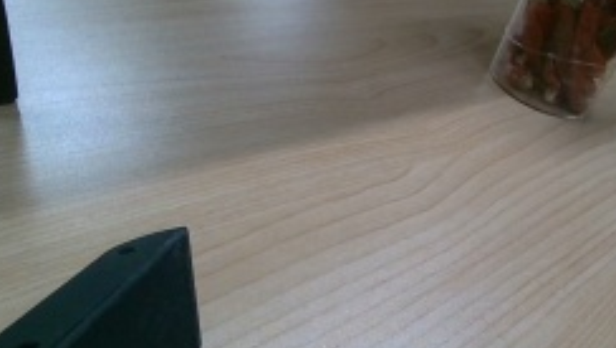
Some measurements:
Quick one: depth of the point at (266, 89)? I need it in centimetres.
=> 31.4 cm
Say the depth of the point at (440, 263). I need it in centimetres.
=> 22.9 cm
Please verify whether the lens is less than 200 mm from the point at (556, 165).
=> nope
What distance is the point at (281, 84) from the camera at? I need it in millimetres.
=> 323 mm
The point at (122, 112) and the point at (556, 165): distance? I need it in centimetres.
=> 23.8 cm
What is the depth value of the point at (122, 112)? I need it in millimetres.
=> 274 mm
